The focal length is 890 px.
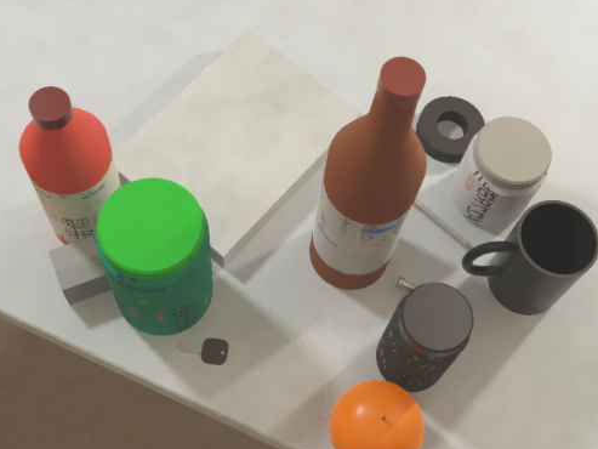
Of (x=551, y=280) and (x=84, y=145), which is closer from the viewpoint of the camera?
(x=84, y=145)

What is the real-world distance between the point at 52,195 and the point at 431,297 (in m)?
0.313

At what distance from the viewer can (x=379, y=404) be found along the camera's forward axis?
28.11 inches

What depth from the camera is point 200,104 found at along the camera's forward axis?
86.3 centimetres

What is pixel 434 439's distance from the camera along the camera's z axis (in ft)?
2.547

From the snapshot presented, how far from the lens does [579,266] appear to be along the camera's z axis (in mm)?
789

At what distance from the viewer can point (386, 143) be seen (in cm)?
61.8

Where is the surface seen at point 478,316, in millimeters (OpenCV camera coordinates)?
(167, 85, 825)

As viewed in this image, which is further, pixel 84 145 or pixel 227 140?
pixel 227 140

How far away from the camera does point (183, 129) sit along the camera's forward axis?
85.1cm

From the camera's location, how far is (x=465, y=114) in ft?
2.924

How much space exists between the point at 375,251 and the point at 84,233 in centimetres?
25.7

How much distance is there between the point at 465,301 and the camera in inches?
27.43

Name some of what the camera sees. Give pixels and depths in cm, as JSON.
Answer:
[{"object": "key", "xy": [209, 351], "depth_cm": 79.3}, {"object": "jar", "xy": [157, 255], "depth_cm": 66.7}]

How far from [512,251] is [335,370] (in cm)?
18.8

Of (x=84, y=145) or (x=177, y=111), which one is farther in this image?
(x=177, y=111)

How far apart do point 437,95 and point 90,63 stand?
1.172 ft

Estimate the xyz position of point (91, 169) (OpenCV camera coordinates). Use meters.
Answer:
(-0.162, -0.043, 0.701)
